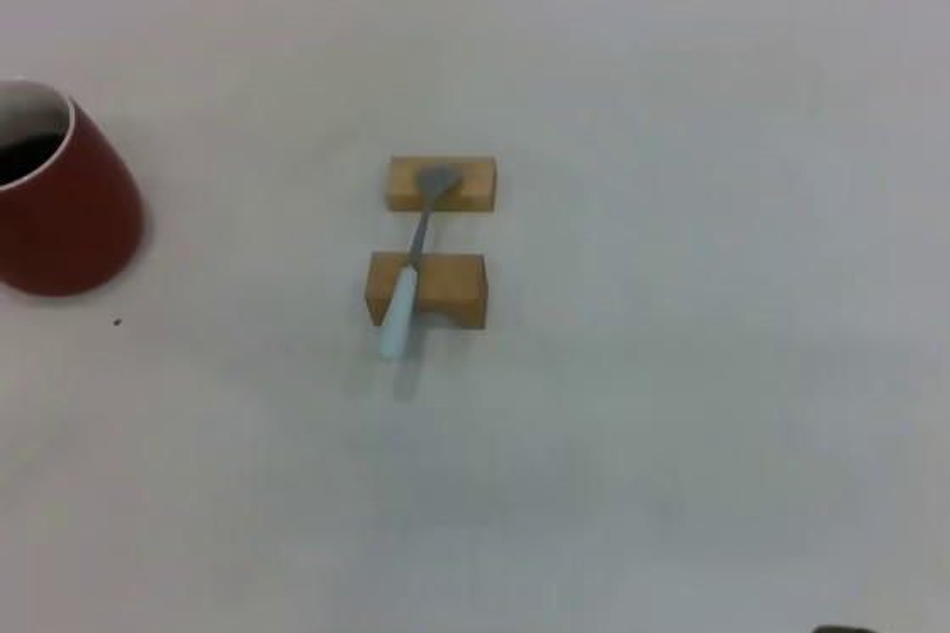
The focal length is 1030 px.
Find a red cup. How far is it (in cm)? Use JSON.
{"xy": [60, 211], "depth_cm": 53.0}
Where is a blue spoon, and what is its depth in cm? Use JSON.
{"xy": [409, 280], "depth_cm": 52.5}
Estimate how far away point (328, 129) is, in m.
0.635
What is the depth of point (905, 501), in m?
0.502
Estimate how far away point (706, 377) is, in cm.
54.0
